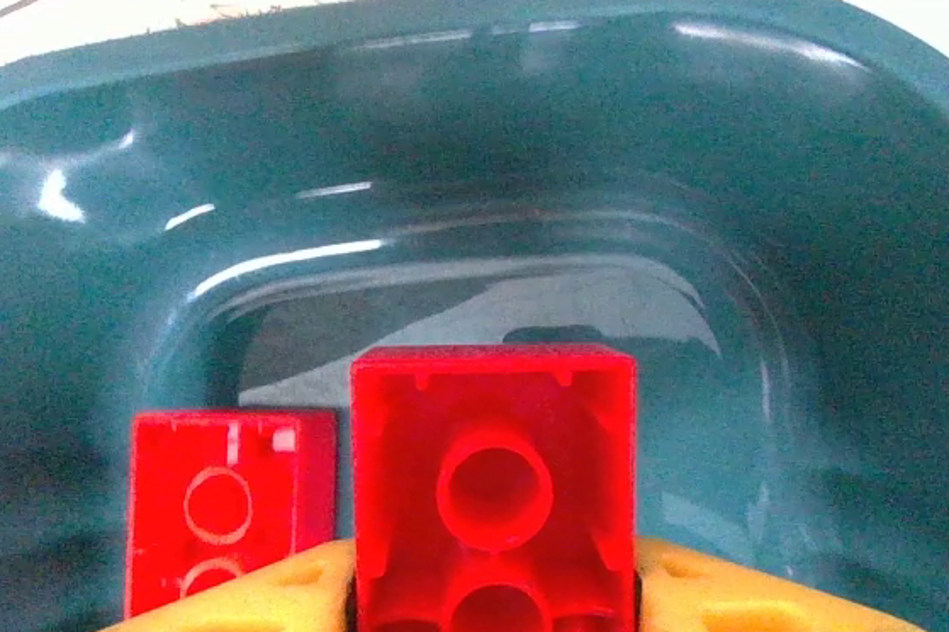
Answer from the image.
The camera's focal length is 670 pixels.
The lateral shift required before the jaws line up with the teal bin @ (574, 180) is 1.6 centimetres right.
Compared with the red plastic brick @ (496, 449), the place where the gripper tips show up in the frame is lower.
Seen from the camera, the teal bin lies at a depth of 12.5 centimetres.
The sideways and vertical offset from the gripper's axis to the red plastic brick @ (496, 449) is 0.0 centimetres right and 2.6 centimetres up.
